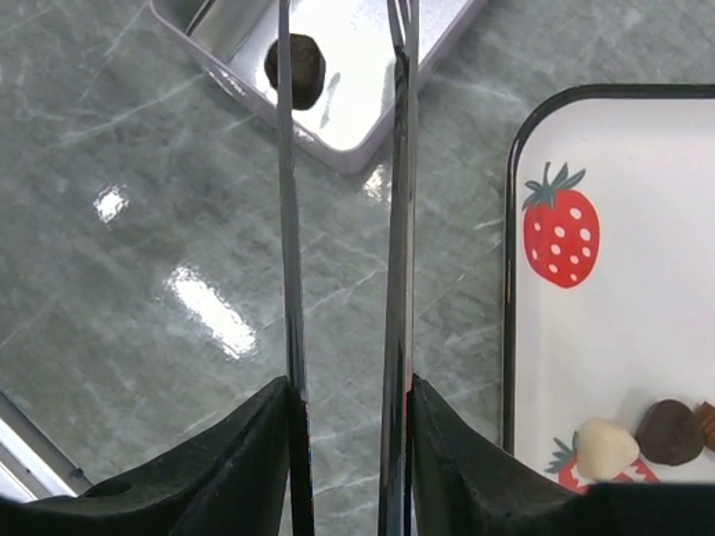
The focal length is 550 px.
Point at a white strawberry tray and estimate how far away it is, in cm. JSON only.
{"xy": [654, 198], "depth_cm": 28.5}
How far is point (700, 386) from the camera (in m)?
0.293
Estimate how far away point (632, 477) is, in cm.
29.7
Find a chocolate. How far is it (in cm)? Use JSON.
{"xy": [670, 435], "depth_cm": 27.1}
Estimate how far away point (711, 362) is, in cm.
29.2
